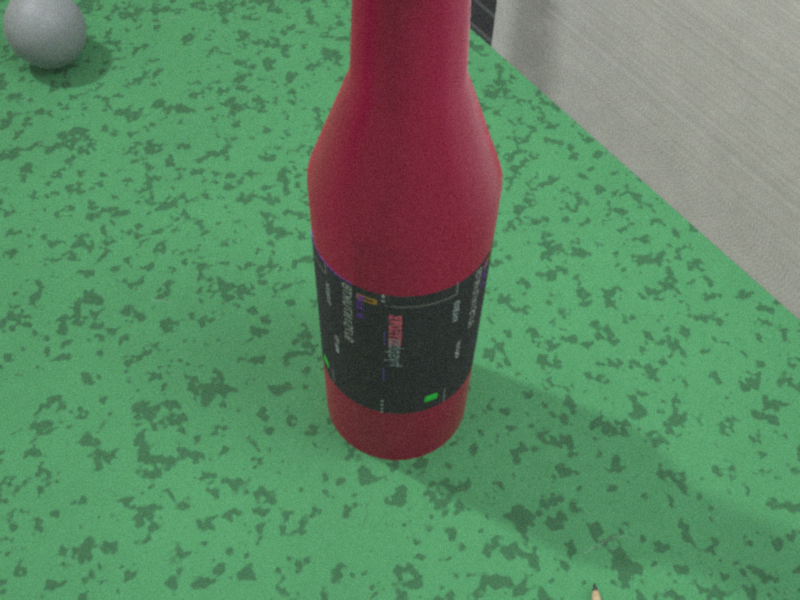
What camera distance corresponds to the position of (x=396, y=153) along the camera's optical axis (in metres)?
0.24

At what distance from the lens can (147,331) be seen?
1.317 ft

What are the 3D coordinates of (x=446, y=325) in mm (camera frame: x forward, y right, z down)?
(293, 15, 8)

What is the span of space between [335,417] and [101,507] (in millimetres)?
99

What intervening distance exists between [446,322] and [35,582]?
0.612 feet

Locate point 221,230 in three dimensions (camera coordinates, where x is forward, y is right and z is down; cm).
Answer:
(43.7, -8.8, -3.4)

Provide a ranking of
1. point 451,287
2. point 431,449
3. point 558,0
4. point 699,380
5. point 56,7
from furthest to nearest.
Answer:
point 558,0 → point 56,7 → point 699,380 → point 431,449 → point 451,287

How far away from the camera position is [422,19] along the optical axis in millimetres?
210

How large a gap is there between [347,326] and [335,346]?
0.02 m

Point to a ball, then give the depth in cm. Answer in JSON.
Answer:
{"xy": [45, 31], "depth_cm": 47.2}

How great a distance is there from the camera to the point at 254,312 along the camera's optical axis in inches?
16.10

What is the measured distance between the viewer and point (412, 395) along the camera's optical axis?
32.4 centimetres

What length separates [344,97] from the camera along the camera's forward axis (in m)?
0.24

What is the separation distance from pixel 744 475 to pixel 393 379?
0.16 meters

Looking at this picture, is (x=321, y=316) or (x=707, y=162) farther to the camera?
(x=707, y=162)

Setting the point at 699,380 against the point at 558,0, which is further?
the point at 558,0

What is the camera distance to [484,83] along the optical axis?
1.655ft

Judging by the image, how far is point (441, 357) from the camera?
1.014 feet
